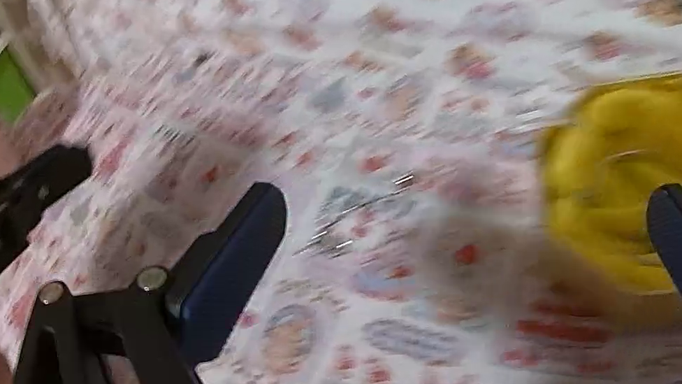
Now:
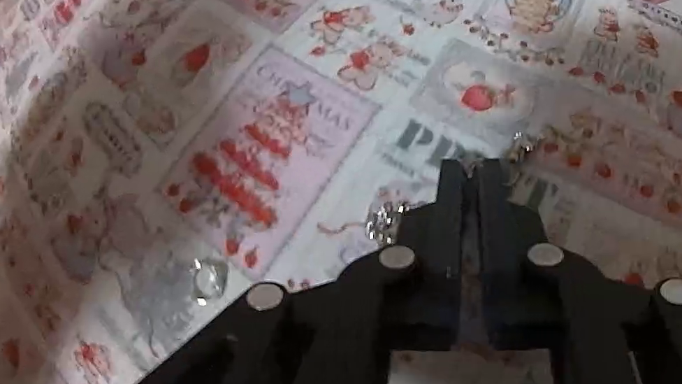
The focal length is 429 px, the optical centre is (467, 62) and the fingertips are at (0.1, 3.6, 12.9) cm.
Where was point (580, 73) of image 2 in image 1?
[432, 135]
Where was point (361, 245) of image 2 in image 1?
[314, 256]
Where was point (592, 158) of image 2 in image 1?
[441, 181]
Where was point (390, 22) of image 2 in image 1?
[319, 133]
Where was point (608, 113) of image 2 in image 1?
[452, 154]
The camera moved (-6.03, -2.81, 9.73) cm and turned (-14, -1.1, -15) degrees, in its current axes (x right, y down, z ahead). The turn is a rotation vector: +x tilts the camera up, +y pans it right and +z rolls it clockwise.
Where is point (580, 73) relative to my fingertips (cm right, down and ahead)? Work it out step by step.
Match in image 1: (432, 135)
Lens distortion: small
Without the rotation = (432, 135) rotated by (14, 1.1, 15) degrees = (437, 20)
Disparity in x = 437 - 580 = -143 px
Pixels from centre = 437 - 467 = -30 px
Depth = (focal length · move right - pixels from centre · move ahead) / disparity = (429 · (-6.03) - (-30) · 9.73) / (-143) = (-2586.87 - (-291.9)) / (-143) = -2294.97 / (-143) = 16.0 cm
Right of the camera = (x - centre x) · depth / focal length = (580 - 467) · 16.0 / 429 = 4.2 cm
Down from the camera = (y - centre y) · depth / focal length = (73 - 62) · 16.0 / 429 = 0.4 cm
From the fingertips = (right, down, depth) - fingertips = (4.2, 0.4, 16.0) - (0.1, 3.6, 12.9) = (4.1, -3.2, 3.1) cm
If I closed now, would that point be between the fingertips? no
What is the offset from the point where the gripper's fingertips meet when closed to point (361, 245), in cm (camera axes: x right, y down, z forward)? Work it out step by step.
Match in image 1: (314, 256)
Lens distortion: noticeable, but triangulation still works here
Without the rotation = (314, 256) rotated by (14, 1.1, 15) degrees = (304, 100)
Disparity in y = 100 - 245 = -145 px
Pixels from centre = 100 - 62 = 38 px
Depth = (focal length · move down - pixels from centre · move ahead) / disparity = (429 · (-2.81) - 38 · 9.73) / (-145) = (-1205.49 - 369.74) / (-145) = -1575.23 / (-145) = 10.9 cm
Right of the camera ≈ -3.0 cm
Down from the camera ≈ 5.1 cm
From the fingertips = (right, down, depth) - fingertips = (-3.0, 5.1, 10.9) - (0.1, 3.6, 12.9) = (-3.1, 1.5, -2.0) cm
If I closed now, would that point be between the fingertips? maybe
